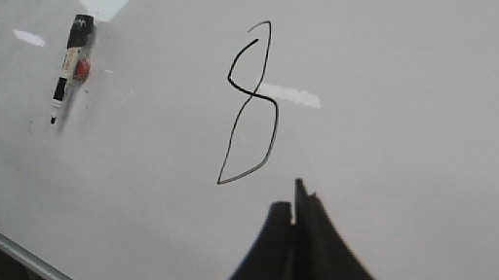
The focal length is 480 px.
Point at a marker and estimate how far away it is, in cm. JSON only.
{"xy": [83, 21], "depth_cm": 58.5}
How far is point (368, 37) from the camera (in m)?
0.429
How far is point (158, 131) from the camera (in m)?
0.527
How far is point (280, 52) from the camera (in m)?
0.472
